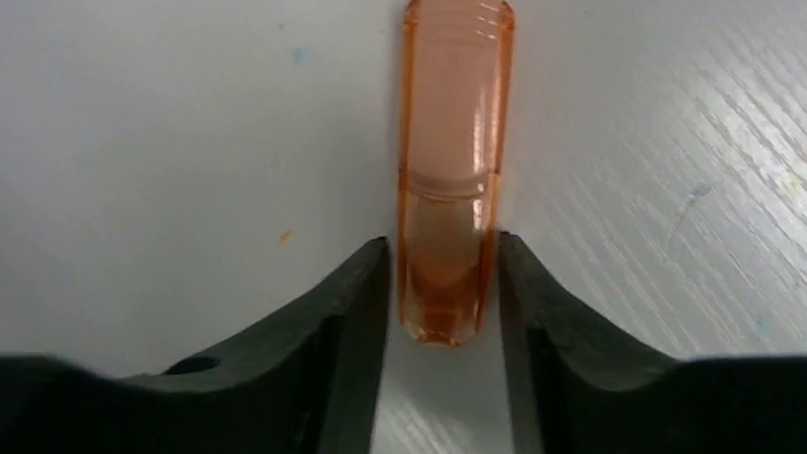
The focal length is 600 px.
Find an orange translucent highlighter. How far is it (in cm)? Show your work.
Pixel: (459, 28)
Edges: (402, 103), (504, 106)
Apparent size = sqrt((504 - 402)^2 + (106 - 103)^2) = 102 px
Real size: about 2.5 cm
Depth = focal length * real size / apparent size = 600 * 2.5 / 102 = 14.7 cm
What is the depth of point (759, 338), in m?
0.142
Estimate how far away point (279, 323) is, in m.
0.092
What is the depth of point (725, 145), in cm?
14.1
